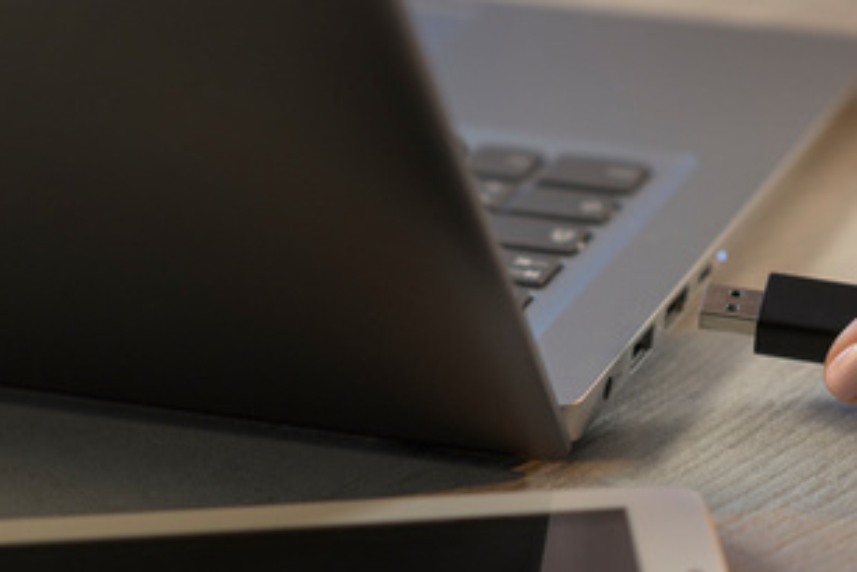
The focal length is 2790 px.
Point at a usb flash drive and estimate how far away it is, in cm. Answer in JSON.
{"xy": [788, 313], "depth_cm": 63.0}
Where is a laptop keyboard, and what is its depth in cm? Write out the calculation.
Pixel: (548, 205)
Edges: (492, 224), (649, 171)
Size in pixels = √((649 − 492)² + (224 − 171)²) = 166 px
Actual size ≈ 4.1 cm
Distance from the camera = focal length × actual size / size in pixels = 2790 × 4.1 / 166 = 68.9 cm
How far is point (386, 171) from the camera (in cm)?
53.7
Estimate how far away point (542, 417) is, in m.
0.595
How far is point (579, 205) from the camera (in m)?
0.686
